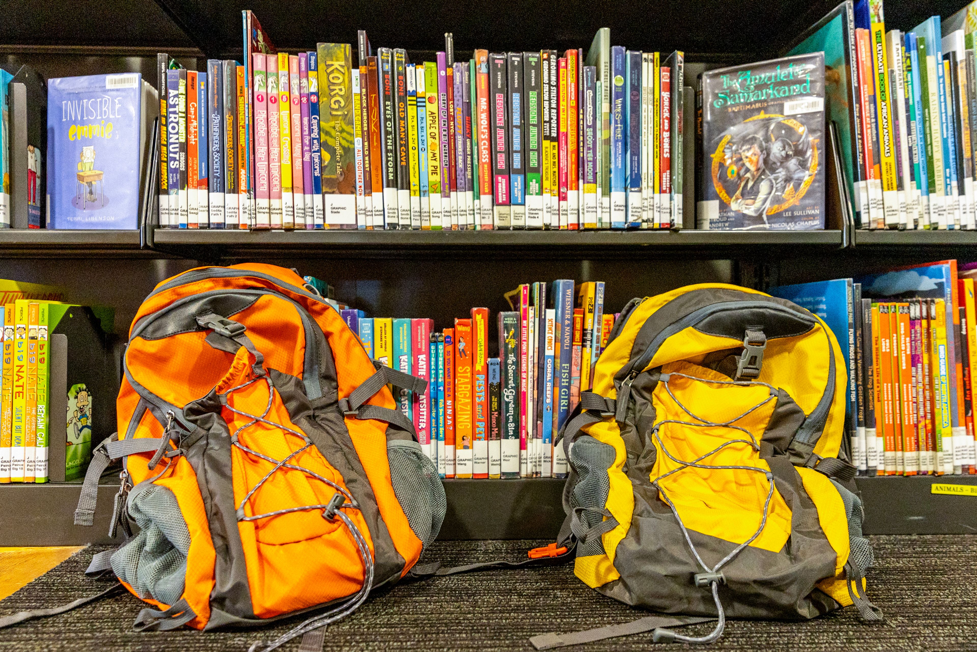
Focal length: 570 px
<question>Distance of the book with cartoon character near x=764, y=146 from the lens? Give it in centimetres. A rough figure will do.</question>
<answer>Approx. 71 cm.</answer>
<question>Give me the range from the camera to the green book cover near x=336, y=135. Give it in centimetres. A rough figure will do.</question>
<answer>Approx. 69 cm.</answer>
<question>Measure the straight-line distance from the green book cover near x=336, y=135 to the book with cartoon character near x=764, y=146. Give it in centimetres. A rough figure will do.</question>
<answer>Approx. 53 cm.</answer>
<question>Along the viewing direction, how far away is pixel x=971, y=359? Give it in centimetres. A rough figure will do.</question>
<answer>Approx. 71 cm.</answer>
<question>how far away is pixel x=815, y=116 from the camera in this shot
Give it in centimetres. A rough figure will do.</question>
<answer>Approx. 71 cm.</answer>
